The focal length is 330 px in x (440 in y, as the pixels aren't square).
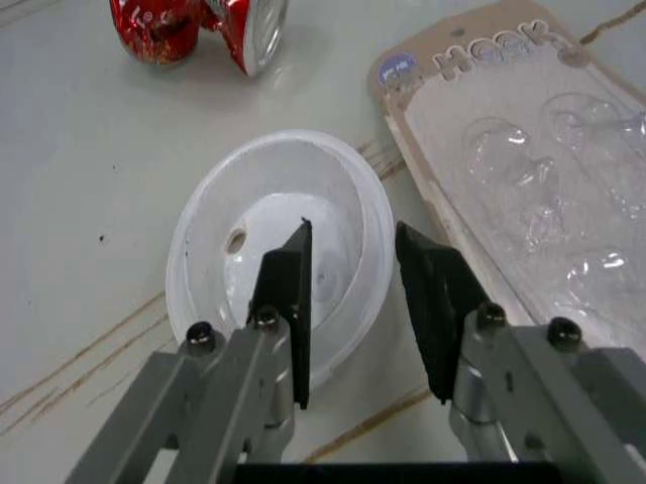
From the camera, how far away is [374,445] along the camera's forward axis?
4.35 inches

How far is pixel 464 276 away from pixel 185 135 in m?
0.166

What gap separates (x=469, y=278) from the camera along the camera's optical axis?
0.101m

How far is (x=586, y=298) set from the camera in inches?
4.59

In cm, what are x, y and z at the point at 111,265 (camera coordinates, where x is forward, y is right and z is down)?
(16.4, -10.6, 0.8)

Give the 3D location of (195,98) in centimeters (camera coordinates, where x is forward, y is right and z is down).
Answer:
(20.8, -8.0, -7.0)

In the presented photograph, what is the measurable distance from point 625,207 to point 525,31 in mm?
93

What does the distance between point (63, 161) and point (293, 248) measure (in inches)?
7.30

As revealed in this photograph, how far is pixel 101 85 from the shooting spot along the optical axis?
235 mm

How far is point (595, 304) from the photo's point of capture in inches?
4.55

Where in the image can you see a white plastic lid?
[253, 262]

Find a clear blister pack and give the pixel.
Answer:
(515, 151)

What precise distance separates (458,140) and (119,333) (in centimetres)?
17.1

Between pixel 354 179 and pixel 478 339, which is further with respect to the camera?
pixel 354 179

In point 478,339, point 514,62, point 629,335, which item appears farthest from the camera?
point 514,62

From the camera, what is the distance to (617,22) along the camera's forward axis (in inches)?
6.67

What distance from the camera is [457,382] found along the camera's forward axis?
3.62 inches

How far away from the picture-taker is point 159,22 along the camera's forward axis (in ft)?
0.647

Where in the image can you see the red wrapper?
[197,24]

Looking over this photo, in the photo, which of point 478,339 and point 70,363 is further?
point 70,363
